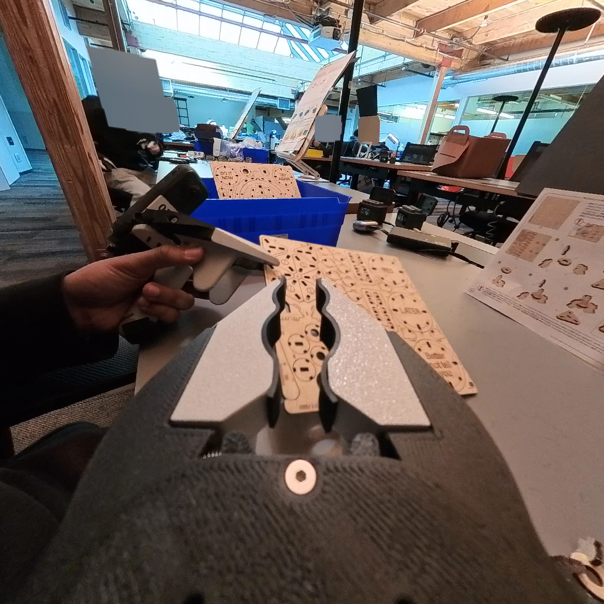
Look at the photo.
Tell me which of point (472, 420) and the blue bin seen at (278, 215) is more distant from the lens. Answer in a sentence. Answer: The blue bin seen at (278, 215) is deeper.
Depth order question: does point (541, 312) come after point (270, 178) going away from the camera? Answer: No
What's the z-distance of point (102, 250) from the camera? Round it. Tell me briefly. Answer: 158 cm.
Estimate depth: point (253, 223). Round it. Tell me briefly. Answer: 40 cm or so.
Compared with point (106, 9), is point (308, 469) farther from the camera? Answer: No
